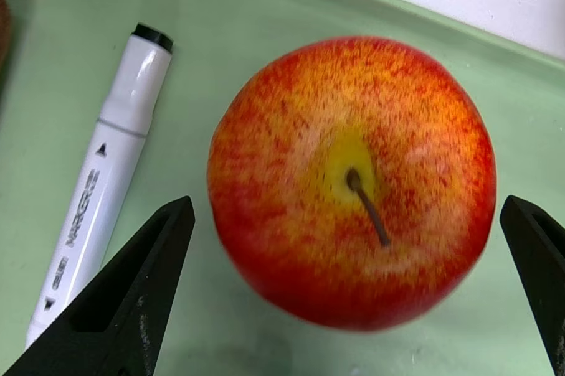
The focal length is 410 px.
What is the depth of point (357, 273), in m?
0.104
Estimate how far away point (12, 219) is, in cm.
17.1
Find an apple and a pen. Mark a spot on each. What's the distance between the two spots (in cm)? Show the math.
Apple: at (353, 165), depth ≈ 10.2 cm
Pen: at (126, 112), depth ≈ 15.2 cm
Offset in the image plane ≈ 8.5 cm
Depth offset = 15.2 - 10.2 = 5.0 cm
Total distance = sqrt(offset in the image plane^2 + depth offset^2) = sqrt(8.5^2 + 5.0^2) = 9.9 cm
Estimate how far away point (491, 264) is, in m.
0.177
